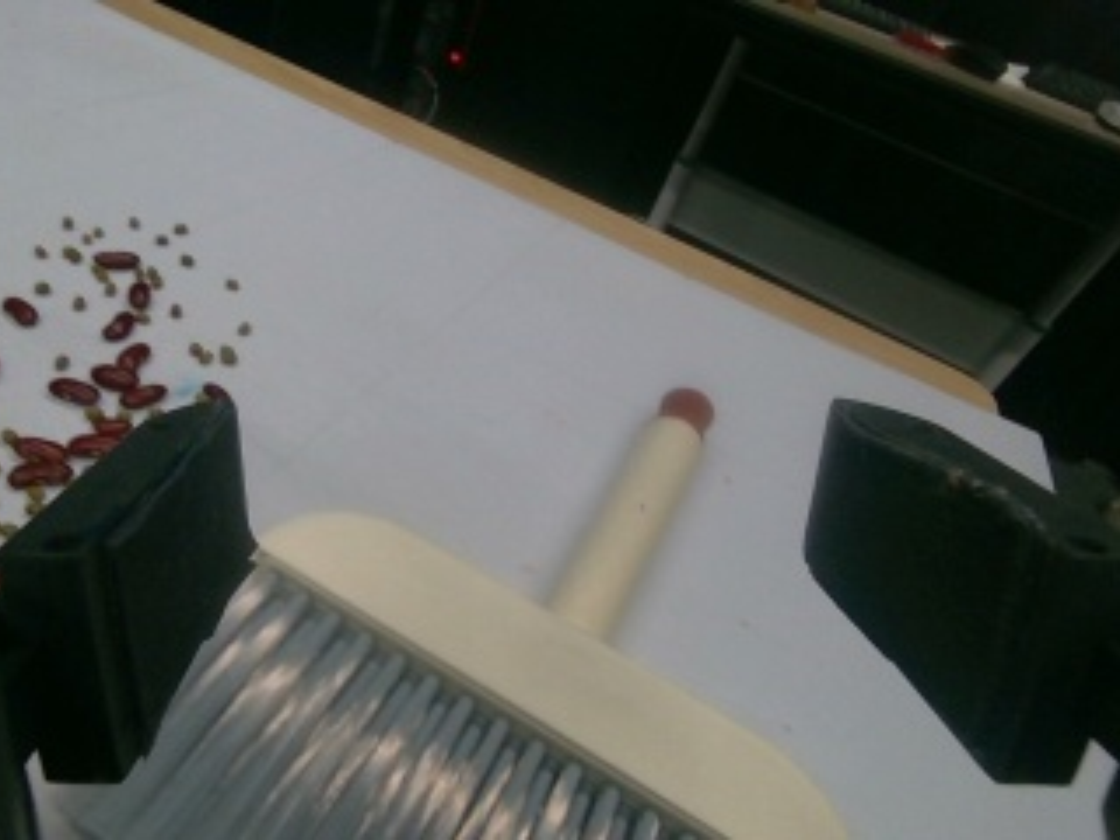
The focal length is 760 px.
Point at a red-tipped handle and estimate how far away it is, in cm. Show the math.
Position in the image: (638, 509)
Endpoints: (607, 492), (666, 523)
Apparent span = √((666 − 607)² + (523 − 492)²) = 67 px
Actual span ≈ 2.3 cm
Distance = focal length × actual span / apparent span = 760 × 2.3 / 67 = 26.1 cm
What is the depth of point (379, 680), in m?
0.20
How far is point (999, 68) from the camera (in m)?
1.10
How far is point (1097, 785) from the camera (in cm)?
23.7
